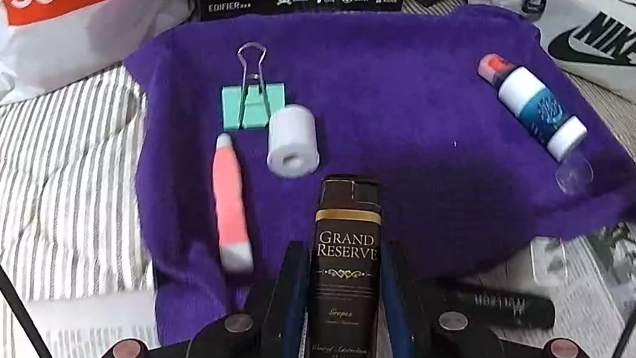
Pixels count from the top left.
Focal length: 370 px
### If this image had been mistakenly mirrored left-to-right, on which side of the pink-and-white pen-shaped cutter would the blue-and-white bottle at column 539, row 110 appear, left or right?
Left

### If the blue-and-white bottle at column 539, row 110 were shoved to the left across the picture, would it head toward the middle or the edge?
The middle

